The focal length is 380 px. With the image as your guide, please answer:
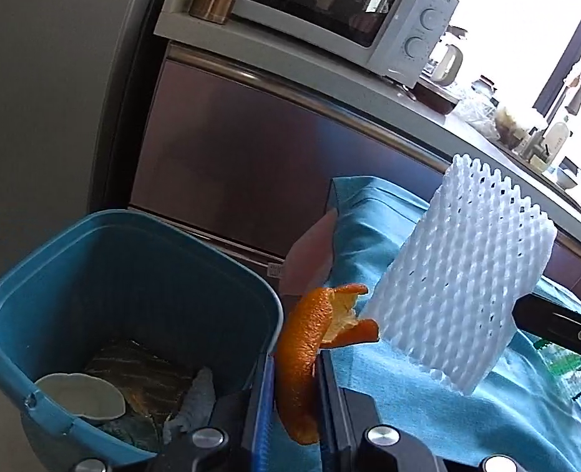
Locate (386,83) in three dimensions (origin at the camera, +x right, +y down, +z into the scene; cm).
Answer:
(20.0, -32.1, 74.7)

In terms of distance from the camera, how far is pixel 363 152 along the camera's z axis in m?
0.637

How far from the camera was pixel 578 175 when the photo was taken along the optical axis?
126.2 centimetres

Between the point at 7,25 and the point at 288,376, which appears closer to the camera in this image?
the point at 288,376

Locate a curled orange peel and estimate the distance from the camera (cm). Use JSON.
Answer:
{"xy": [311, 344], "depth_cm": 12.6}

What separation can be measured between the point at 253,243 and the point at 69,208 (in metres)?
0.356

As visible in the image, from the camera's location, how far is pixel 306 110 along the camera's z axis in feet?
1.965

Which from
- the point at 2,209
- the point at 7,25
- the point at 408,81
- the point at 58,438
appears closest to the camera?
the point at 58,438

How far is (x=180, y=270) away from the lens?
335 millimetres

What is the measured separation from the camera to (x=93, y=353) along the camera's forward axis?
0.351 m

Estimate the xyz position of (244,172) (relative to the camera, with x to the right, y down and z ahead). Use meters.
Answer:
(-0.080, -0.112, 0.661)

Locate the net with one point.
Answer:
(468, 281)

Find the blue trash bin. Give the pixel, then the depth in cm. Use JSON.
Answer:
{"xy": [50, 300], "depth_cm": 27.1}

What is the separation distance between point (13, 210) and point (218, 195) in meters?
0.403

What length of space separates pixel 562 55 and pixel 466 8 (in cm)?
44.5

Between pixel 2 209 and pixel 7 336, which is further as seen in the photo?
pixel 2 209

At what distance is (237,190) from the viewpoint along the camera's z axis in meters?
0.682

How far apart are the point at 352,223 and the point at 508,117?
993 mm

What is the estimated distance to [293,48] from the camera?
618 mm

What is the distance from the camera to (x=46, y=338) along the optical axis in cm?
27.9
